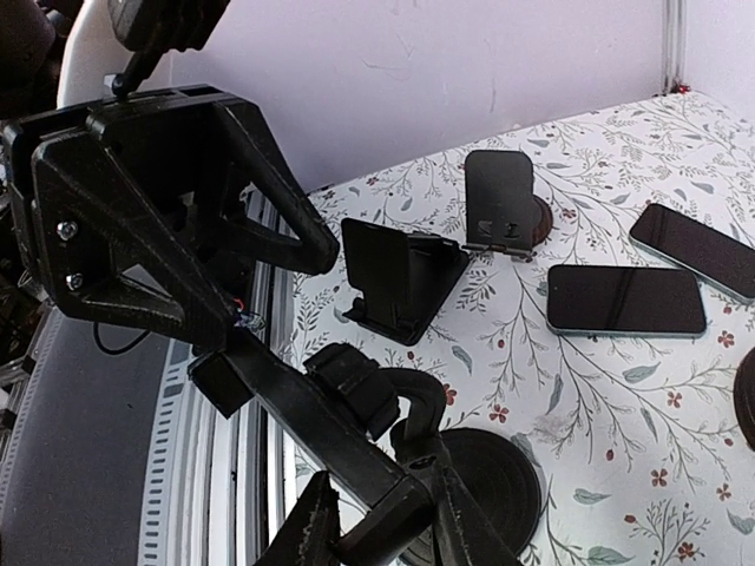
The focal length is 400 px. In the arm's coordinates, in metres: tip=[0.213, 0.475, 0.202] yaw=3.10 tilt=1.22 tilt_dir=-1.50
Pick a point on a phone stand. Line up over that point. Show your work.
Phone stand: pixel (405, 274)
Spot straight below the gripper: (383, 486)
Gap right in the picture ≈ -0.015 m (measured in the arm's xy plane; from this camera angle, the point appears right of the landing spot)
Gap up in the picture ≈ 0.194 m
Picture right, in the arm's axes = (cos(yaw), sin(yaw)) = (cos(3.10), sin(3.10)) = (-0.999, 0.042)
Picture up, in the arm's axes = (-sin(yaw), cos(yaw)) = (-0.042, -0.999)
Move = gap right × picture right + gap up × picture up = -0.015 × (-0.999, 0.042) + 0.194 × (-0.042, -0.999) = (0.007, -0.194) m
New position = tip + move = (0.213, 0.475) + (0.007, -0.194) = (0.220, 0.281) m
Distance to move = √(0.007² + (-0.194)²) = 0.194 m
Lined up before the move (within 0.02 m)? 0.194 ≥ 0.02, so no
